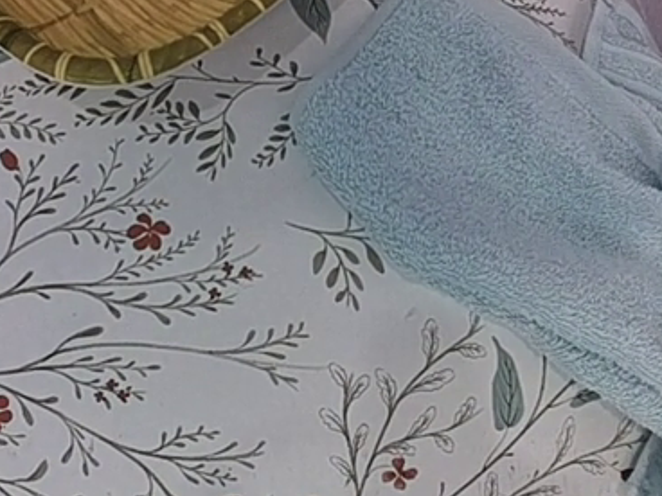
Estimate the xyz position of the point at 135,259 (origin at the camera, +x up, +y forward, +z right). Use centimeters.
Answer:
(-0.4, 21.2, -7.0)

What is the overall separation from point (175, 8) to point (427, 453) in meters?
0.189

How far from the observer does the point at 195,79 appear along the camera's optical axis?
22.4cm

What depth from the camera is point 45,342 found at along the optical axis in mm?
204

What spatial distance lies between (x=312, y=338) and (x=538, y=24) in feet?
0.545

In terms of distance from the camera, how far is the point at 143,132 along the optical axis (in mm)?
219

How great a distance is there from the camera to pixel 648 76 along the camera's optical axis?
23.0 centimetres

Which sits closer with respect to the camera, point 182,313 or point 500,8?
point 182,313

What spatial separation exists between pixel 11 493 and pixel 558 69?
267 millimetres

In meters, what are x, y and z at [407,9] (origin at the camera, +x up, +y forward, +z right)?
(0.096, 0.236, 0.032)

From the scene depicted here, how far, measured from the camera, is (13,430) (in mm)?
197

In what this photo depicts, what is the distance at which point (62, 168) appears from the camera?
0.213 meters

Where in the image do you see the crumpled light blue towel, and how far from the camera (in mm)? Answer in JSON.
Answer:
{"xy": [556, 218], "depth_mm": 220}

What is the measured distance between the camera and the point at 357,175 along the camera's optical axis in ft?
0.674

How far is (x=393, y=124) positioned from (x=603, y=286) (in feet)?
0.308

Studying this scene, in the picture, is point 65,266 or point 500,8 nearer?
point 65,266

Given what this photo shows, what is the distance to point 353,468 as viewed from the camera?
212 mm
